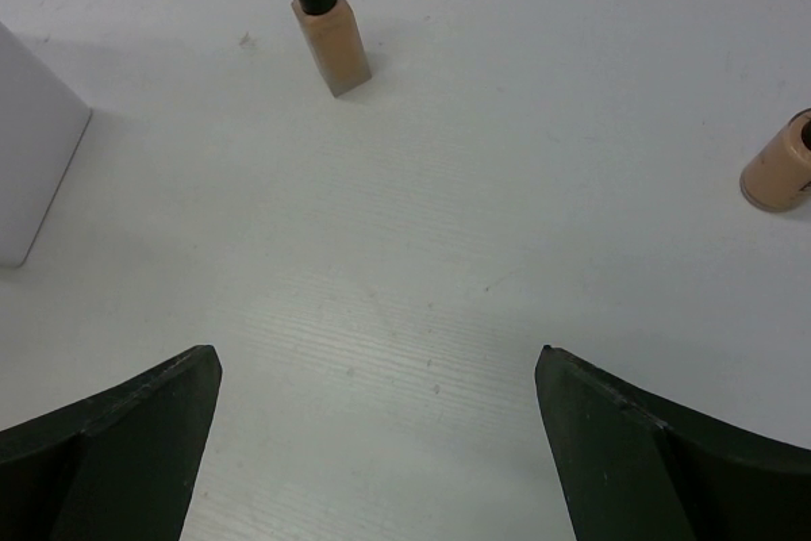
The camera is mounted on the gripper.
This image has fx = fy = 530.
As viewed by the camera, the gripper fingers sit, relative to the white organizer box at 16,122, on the right.
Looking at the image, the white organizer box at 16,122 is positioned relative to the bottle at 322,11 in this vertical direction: down.
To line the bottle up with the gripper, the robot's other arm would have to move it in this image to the right.
